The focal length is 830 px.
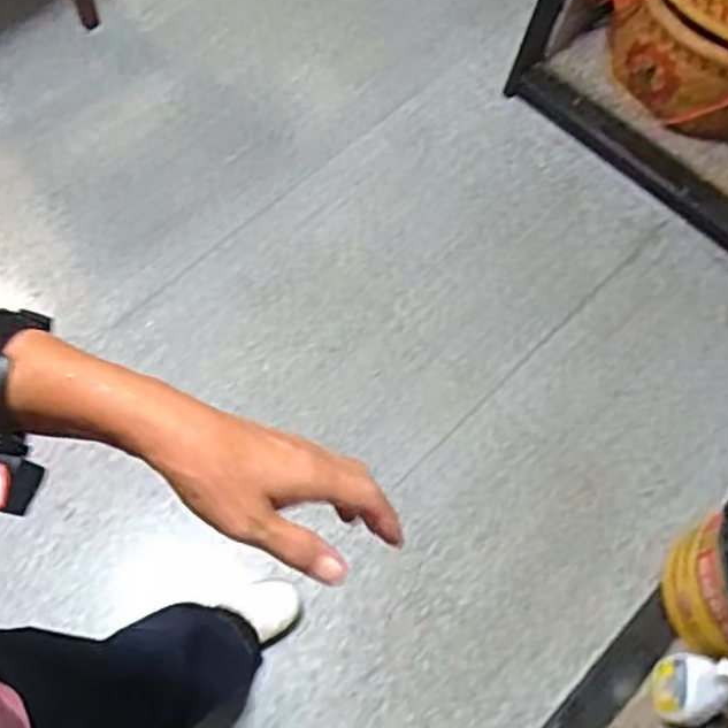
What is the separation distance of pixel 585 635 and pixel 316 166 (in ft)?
3.430

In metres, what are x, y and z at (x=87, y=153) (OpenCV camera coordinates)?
(-0.595, -0.452, 1.745)

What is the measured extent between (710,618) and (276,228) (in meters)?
1.032

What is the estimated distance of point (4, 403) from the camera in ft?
1.339

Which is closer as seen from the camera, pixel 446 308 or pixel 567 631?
pixel 567 631

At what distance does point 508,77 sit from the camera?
190.6cm

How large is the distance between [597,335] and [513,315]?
0.163 meters

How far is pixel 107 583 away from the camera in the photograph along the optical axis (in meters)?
1.345

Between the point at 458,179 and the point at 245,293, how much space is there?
20.53 inches

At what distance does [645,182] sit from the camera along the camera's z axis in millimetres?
1828

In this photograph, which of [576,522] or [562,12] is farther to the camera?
[562,12]

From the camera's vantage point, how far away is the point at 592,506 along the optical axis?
1.507m

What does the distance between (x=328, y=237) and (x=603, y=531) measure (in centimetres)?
76.6

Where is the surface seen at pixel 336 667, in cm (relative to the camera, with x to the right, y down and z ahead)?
(-4.7, 49.5, 134.8)

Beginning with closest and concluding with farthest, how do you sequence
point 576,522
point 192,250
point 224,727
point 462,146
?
point 224,727 < point 576,522 < point 192,250 < point 462,146

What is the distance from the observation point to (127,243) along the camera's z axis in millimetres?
1663

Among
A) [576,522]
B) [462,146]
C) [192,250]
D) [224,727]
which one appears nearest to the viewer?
[224,727]

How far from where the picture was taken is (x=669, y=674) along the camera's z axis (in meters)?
1.283

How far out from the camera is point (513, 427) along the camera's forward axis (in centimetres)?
157.2

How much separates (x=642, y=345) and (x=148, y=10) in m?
1.366

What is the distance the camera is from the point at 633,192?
1.820m

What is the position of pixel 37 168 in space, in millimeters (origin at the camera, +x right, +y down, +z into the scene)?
(-692, -414, 1706)

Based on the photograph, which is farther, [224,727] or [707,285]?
[707,285]
